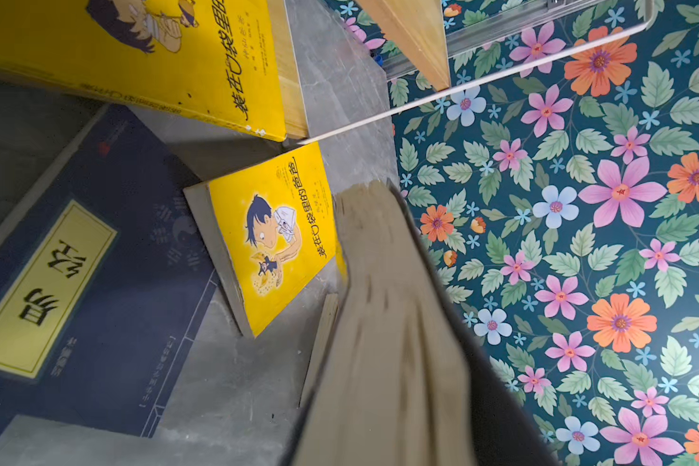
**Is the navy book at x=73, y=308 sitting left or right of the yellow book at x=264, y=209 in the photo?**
Left

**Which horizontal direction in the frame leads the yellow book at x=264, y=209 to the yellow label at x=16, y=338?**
Left

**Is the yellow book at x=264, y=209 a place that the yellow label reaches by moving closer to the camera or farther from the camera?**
Farther

